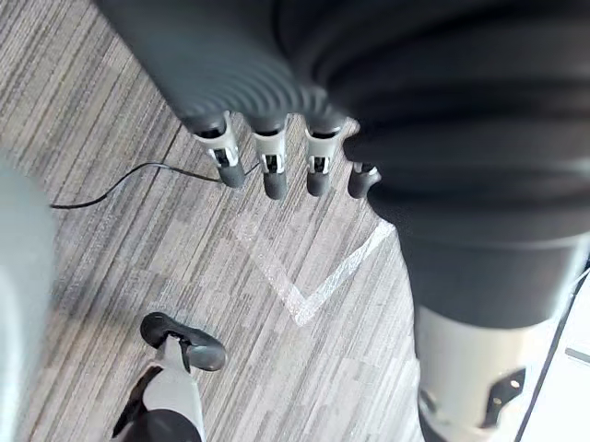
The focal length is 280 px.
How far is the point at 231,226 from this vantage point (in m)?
0.650

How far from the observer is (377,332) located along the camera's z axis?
981 mm

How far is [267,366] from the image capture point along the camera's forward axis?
0.756 meters

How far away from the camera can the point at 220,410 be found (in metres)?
0.704

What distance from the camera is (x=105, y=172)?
1.713 ft

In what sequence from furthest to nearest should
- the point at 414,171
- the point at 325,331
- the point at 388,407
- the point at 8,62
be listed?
the point at 388,407 → the point at 325,331 → the point at 8,62 → the point at 414,171

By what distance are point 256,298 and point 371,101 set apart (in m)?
0.693

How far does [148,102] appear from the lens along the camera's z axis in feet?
1.763

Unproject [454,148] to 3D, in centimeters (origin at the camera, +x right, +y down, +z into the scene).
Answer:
(3.1, -1.7, 5.7)

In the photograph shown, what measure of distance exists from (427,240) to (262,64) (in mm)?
74

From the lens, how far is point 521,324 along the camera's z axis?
88mm

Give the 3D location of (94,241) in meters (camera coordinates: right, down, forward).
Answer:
(-0.394, 0.022, 0.528)

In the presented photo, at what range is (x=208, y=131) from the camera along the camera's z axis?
109 mm

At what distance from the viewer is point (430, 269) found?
0.086 meters

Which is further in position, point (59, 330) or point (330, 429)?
point (330, 429)

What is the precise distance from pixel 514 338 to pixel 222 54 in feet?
0.482

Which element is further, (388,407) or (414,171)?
(388,407)

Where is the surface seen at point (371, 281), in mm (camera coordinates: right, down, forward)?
(231, 171, 927)

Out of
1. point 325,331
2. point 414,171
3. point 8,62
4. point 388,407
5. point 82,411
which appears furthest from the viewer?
point 388,407

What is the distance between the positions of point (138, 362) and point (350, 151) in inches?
27.72

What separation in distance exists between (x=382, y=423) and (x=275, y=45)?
51.54 inches

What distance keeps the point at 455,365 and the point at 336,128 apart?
11.7cm
